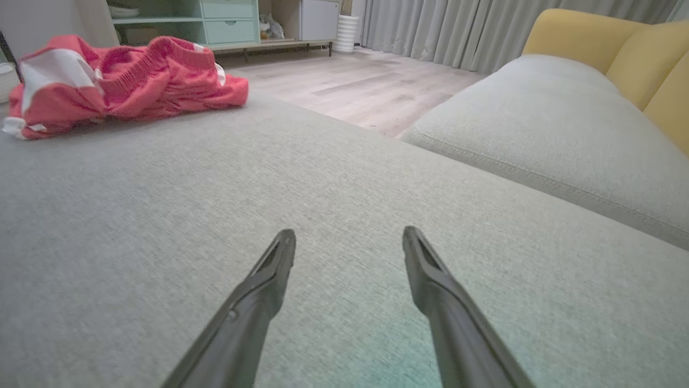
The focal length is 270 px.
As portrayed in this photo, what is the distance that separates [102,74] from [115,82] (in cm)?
2.6

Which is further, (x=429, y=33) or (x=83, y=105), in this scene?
(x=429, y=33)

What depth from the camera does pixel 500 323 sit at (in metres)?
0.14

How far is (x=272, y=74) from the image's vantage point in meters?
2.06

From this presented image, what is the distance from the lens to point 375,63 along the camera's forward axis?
9.173 ft

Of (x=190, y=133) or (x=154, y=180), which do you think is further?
(x=190, y=133)

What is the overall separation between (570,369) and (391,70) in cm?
292.8

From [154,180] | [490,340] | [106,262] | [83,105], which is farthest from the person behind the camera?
[83,105]

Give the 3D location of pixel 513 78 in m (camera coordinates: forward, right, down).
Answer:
(0.874, 0.567, -0.460)

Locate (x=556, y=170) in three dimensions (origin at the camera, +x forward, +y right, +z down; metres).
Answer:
(0.401, 0.325, -0.071)

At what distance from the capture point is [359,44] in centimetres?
366.1

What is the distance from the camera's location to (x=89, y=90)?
0.25 m

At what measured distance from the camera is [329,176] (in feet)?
0.78

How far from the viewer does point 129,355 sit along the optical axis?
118mm

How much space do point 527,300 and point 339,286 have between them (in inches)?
4.26

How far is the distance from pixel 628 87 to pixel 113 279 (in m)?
1.93

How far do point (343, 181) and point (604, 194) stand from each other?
40.1 cm

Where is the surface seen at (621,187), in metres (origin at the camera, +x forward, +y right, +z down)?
(0.369, 0.403, -0.041)

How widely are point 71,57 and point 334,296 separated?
1.120 feet

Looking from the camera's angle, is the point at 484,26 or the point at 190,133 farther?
the point at 484,26

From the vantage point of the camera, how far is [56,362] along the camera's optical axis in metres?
0.11

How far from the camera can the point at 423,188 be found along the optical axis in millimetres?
237

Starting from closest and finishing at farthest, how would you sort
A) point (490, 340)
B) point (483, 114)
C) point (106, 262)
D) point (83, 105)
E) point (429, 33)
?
1. point (490, 340)
2. point (106, 262)
3. point (83, 105)
4. point (483, 114)
5. point (429, 33)
